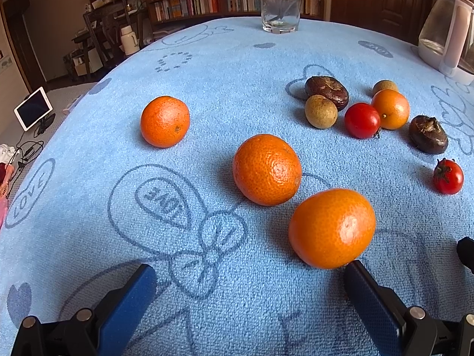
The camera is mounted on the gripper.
> open gripper how much for the round orange @ (267, 168)? In centimetres, please. Format: JSON
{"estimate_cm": 3.6}
> Report the depth value at the dark brown fruit @ (327, 86). In centimetres, please. Format: JSON
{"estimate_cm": 17.3}
